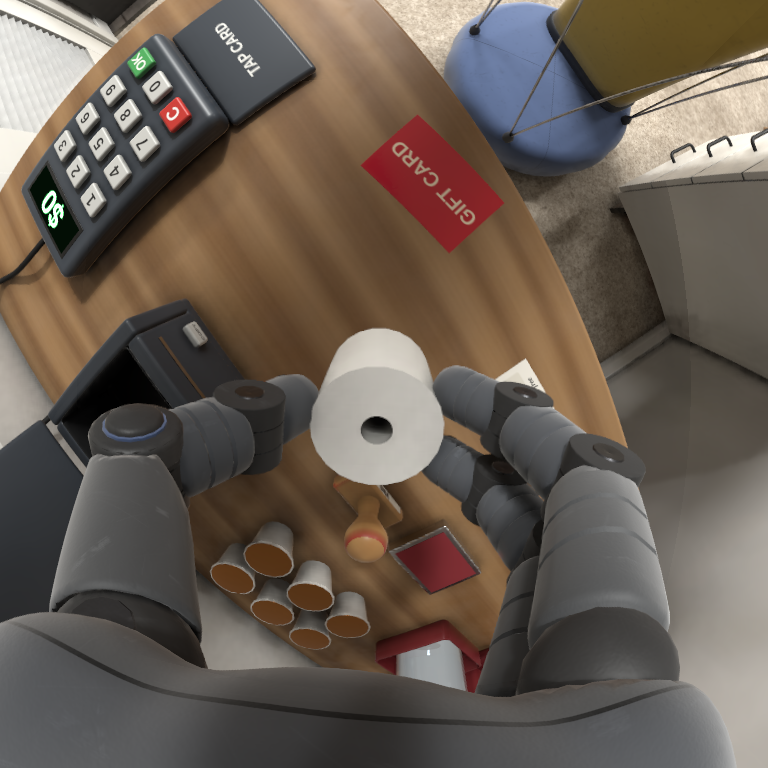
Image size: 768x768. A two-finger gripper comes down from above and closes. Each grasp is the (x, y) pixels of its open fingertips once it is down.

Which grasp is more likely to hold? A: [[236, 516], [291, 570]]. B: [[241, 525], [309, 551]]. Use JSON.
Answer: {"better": "B", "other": "blocked"}

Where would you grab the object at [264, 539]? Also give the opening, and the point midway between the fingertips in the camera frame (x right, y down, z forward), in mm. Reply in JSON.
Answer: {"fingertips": [[241, 526], [309, 551]], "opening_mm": 68, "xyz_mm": [-101, 145, 335]}

